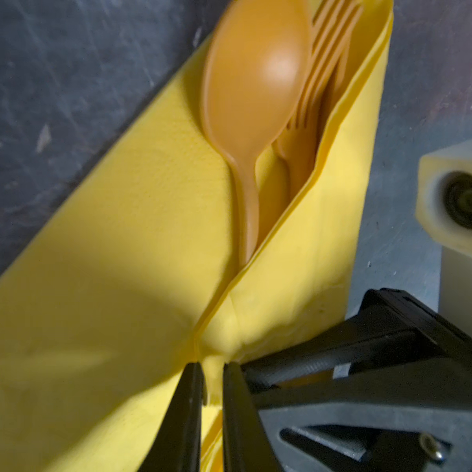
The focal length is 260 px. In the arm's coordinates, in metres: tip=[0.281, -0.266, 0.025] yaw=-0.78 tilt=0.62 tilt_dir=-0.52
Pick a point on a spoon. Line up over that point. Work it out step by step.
Spoon: pixel (253, 77)
Spot straight below the gripper: (194, 362)
Offset right in the picture ~ 0.017 m
Offset up in the picture ~ 0.093 m
Picture right, in the arm's axes = (cos(yaw), sin(yaw)) = (cos(-0.78), sin(-0.78)) = (0.711, -0.703)
Picture up, in the arm's axes = (-sin(yaw), cos(yaw)) = (0.703, 0.711)
Move = offset right * picture right + offset up * picture up = 0.017 * (0.711, -0.703) + 0.093 * (0.703, 0.711) = (0.077, 0.054) m
Goal = tip + move = (0.281, -0.266) + (0.077, 0.054) = (0.358, -0.212) m
Distance to move = sqrt(0.077**2 + 0.054**2) = 0.094 m
Lined up before the move (within 0.02 m)? 0.094 >= 0.02, so no
